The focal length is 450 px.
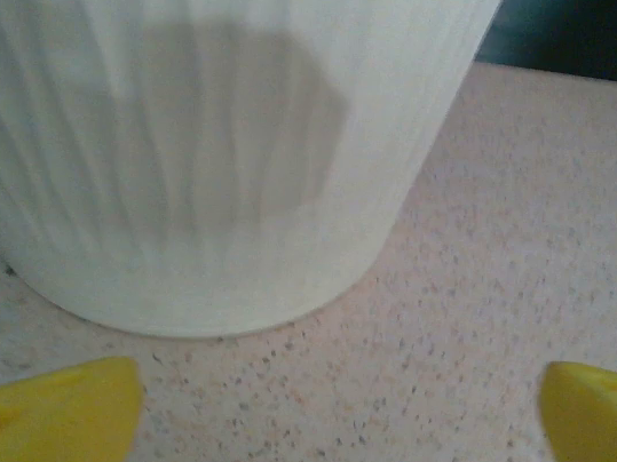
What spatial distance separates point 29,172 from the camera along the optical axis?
13.5 centimetres

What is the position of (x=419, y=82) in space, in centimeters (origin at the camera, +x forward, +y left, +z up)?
(13.6, -3.4, 4.6)

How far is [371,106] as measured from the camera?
0.130 meters

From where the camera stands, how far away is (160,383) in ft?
0.591

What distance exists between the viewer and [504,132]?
374 mm

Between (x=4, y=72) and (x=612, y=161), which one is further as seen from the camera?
(x=612, y=161)

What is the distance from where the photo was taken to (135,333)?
19.2cm

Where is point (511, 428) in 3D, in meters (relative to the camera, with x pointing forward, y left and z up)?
(0.185, -0.086, -0.084)

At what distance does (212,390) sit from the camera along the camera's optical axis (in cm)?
18.1

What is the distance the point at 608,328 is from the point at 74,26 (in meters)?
0.270

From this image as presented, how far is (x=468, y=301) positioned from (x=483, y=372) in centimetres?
4.1

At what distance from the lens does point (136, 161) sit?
12.3 cm

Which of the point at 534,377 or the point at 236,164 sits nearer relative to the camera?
the point at 236,164

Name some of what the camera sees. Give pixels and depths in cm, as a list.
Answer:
- bin (194, 120): 11.4 cm

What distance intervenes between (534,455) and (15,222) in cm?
21.8

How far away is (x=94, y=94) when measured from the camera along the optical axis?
0.356 ft

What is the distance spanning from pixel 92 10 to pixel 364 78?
0.216 ft

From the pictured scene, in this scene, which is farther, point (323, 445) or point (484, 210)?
point (484, 210)
